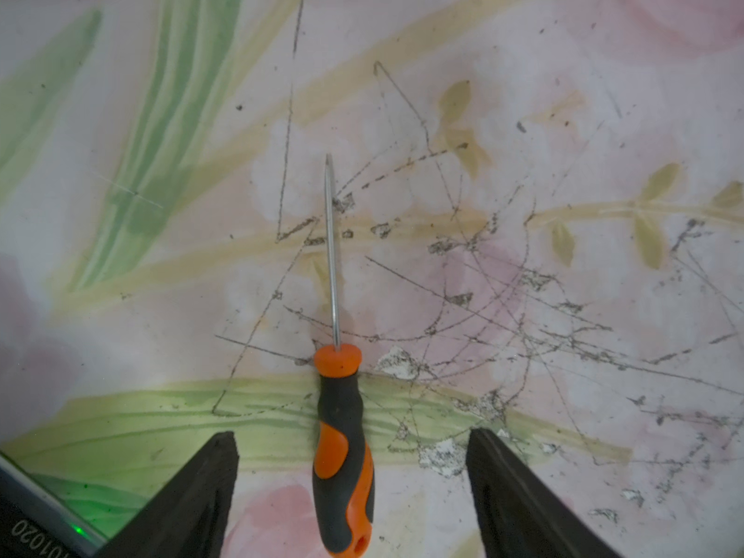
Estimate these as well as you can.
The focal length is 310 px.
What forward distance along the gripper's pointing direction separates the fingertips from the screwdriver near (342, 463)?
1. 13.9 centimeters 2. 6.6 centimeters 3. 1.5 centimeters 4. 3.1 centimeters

3

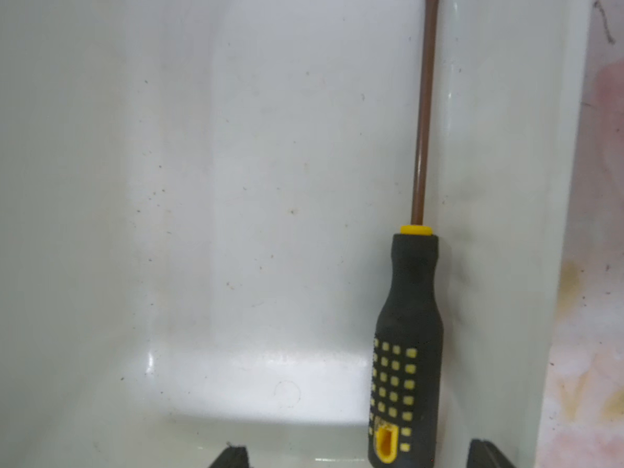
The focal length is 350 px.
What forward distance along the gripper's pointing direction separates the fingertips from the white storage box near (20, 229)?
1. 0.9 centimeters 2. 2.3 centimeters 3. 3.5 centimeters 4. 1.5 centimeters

3

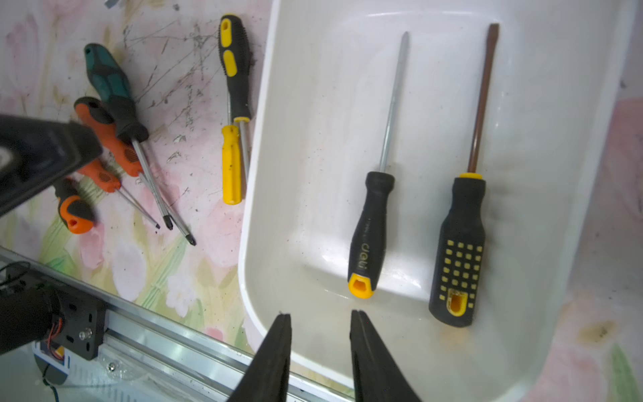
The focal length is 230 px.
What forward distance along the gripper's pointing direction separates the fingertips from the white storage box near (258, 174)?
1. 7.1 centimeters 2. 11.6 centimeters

1

